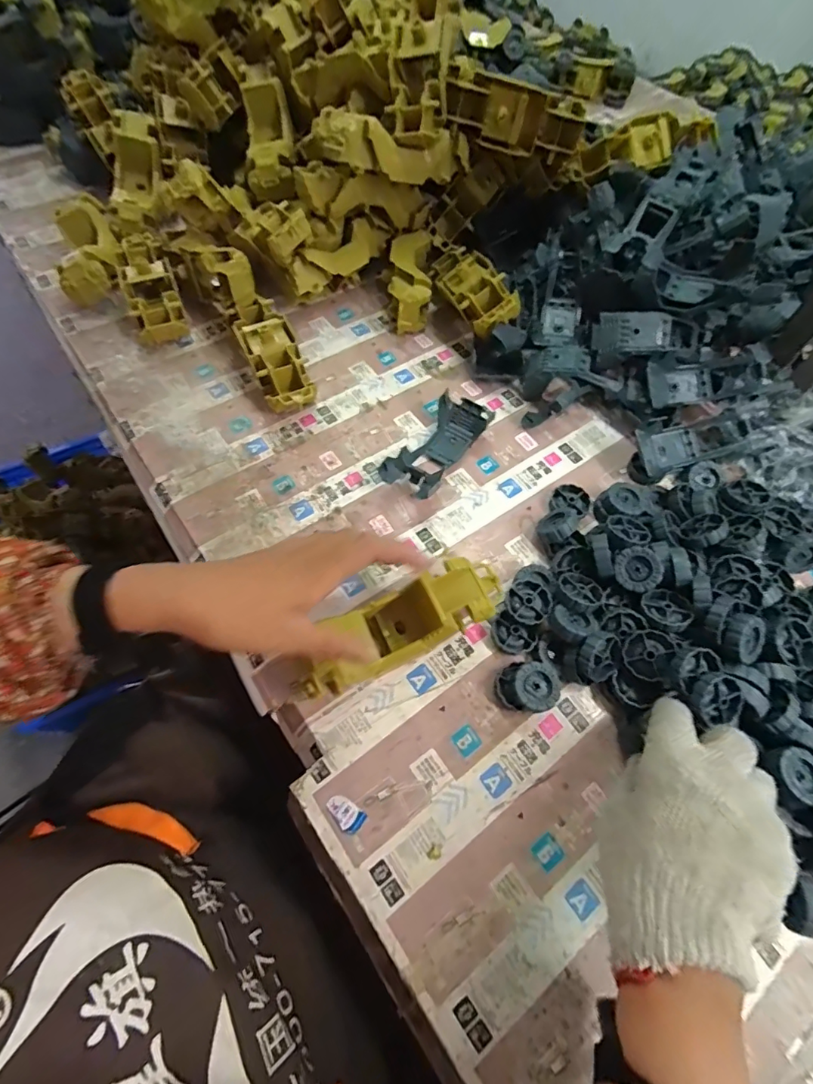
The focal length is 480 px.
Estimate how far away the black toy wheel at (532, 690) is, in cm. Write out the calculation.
Opposite edges: (494, 687), (561, 687)
Real size: about 5.5 cm
Apparent size = 561 - 494 = 67 px
Depth = focal length * real size / apparent size = 480 * 5.5 / 67 = 39.4 cm
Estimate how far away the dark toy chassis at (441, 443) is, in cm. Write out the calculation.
Opposite edges: (464, 398), (391, 484)
Real size: about 11.5 cm
Apparent size = sqrt((464 - 391)^2 + (484 - 398)^2) = 113 px
Depth = focal length * real size / apparent size = 480 * 11.5 / 113 = 48.8 cm
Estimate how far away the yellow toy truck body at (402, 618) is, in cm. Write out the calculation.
Opposite edges: (303, 685), (501, 584)
Real size: about 17.7 cm
Apparent size = sqrt((501 - 303)^2 + (685 - 584)^2) = 222 px
Depth = focal length * real size / apparent size = 480 * 17.7 / 222 = 38.3 cm
